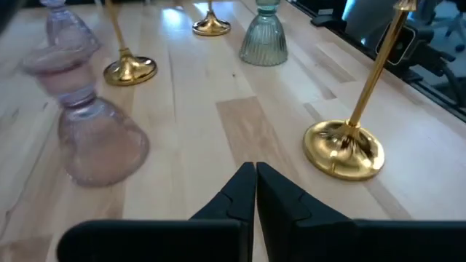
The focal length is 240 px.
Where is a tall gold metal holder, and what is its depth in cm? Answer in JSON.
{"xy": [344, 150], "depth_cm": 20.0}
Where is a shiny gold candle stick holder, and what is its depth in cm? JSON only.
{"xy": [211, 26], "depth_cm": 41.4}
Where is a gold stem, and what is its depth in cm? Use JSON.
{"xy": [402, 14], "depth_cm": 13.2}
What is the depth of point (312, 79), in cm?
30.6
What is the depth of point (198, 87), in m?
0.293
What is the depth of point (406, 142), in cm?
22.3
